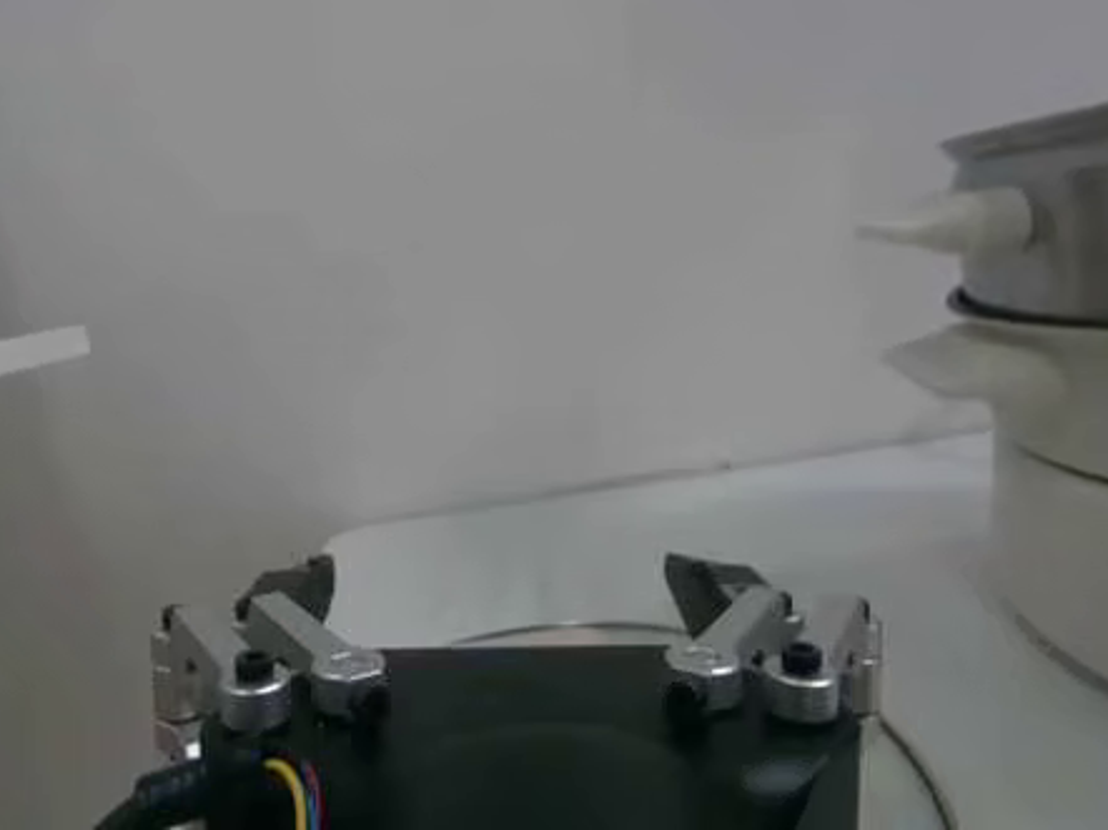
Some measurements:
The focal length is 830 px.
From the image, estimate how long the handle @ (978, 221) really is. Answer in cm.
roughly 7.3 cm

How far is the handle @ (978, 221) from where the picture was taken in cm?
roughly 30.8 cm

